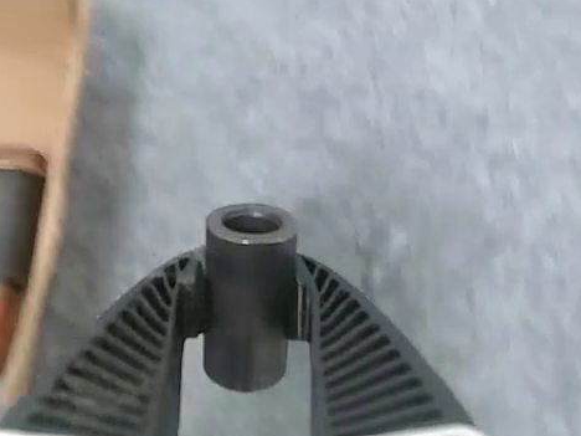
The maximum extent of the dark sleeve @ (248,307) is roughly 1.6 in.
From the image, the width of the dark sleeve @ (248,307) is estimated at 0.7 in.
